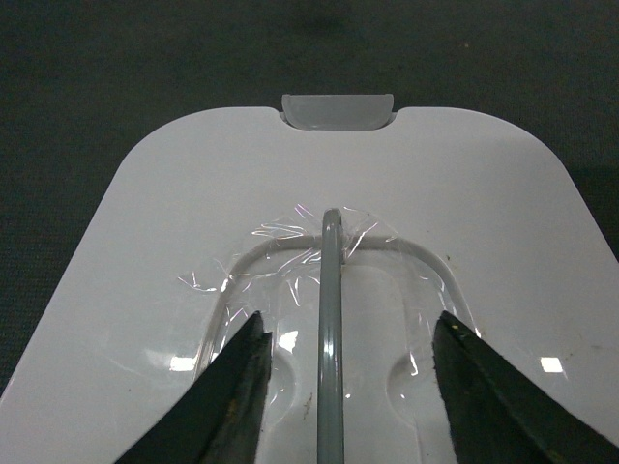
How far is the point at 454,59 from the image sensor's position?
0.971ft

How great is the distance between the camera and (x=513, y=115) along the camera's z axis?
0.839ft

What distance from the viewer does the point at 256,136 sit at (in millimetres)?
195

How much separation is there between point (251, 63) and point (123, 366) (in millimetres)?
245

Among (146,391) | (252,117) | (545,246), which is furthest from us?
(252,117)

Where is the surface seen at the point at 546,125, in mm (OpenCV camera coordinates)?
(148, -75, 248)

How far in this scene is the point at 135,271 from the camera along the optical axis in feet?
0.498

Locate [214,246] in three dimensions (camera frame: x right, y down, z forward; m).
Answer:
(-0.041, 0.002, 0.157)

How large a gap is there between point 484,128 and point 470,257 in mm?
88

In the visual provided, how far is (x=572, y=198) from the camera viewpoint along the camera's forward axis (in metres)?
0.177

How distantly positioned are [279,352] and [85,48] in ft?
1.087

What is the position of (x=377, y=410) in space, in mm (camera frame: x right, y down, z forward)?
(18, 50, 115)

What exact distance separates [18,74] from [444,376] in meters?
0.373

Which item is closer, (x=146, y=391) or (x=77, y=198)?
(x=146, y=391)

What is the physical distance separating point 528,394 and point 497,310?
73 mm

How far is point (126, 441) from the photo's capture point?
4.50 inches

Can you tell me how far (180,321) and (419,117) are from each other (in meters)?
0.155

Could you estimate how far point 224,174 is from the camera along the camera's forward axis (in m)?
0.182

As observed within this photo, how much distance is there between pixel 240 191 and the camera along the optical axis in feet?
0.573

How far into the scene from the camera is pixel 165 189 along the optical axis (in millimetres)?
178

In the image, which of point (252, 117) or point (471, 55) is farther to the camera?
point (471, 55)

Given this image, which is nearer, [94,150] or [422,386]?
[422,386]

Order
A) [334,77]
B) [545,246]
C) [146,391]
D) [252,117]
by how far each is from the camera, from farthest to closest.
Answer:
[334,77], [252,117], [545,246], [146,391]
